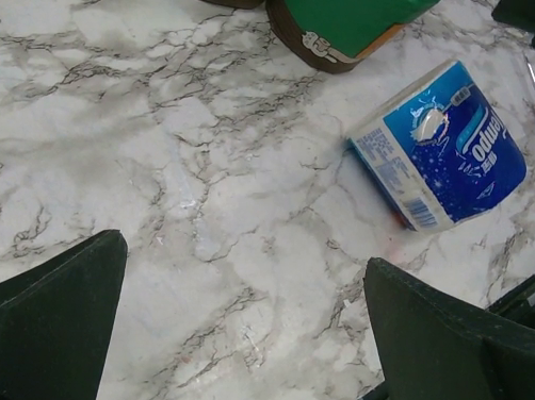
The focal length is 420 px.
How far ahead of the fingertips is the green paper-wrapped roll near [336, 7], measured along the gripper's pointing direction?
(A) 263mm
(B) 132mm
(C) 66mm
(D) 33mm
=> (A) 263mm
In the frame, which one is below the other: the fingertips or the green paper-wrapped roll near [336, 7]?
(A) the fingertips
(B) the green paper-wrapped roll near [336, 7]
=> (A) the fingertips
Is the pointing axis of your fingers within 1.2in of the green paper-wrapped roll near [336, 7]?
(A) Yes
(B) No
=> (B) No
